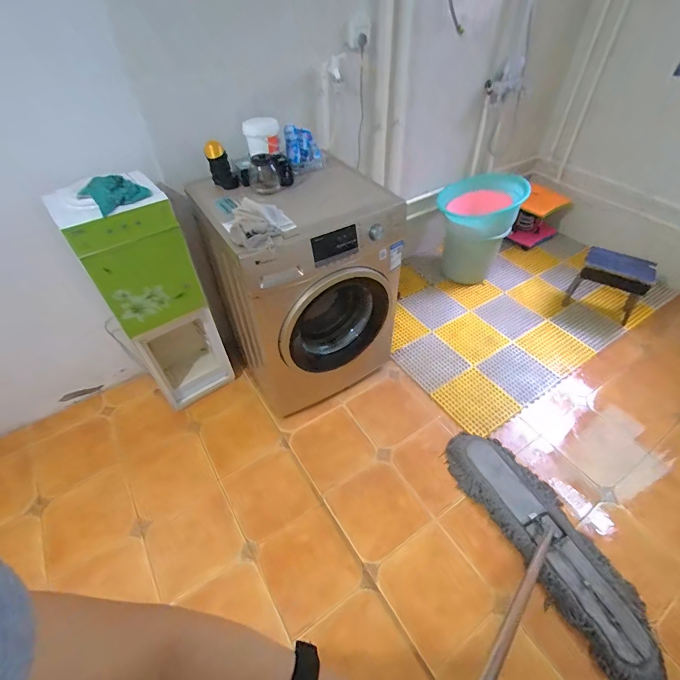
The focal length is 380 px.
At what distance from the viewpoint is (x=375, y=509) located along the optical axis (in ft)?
4.520

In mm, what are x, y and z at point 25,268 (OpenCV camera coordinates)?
(-1050, -240, 1275)

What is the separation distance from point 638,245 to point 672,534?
172.1 cm

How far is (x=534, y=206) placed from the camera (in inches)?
97.58

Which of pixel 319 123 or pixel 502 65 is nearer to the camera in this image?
pixel 319 123

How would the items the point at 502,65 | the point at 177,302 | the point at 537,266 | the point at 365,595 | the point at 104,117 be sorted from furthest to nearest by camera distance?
the point at 537,266 > the point at 502,65 > the point at 177,302 > the point at 365,595 > the point at 104,117

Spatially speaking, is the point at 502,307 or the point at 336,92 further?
the point at 502,307

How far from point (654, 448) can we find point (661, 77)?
187.3 cm

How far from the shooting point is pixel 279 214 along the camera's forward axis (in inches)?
44.82

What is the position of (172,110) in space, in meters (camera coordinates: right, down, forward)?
(-0.427, -0.587, 0.966)

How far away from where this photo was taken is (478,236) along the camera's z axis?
198.7 centimetres

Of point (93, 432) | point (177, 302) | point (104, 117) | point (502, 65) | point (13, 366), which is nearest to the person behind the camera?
point (104, 117)

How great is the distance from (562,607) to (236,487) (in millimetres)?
1146

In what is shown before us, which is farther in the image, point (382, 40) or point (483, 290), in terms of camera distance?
point (483, 290)

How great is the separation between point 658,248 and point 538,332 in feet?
3.259

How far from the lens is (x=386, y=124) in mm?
1757

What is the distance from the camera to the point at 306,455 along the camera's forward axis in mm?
1518

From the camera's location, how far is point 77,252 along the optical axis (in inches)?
42.56

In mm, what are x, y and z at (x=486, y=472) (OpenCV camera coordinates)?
(549, 493, 1393)

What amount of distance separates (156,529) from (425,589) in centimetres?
93.9

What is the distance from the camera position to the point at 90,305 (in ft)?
4.718

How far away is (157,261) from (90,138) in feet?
1.185

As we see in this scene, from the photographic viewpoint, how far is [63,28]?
0.537 metres
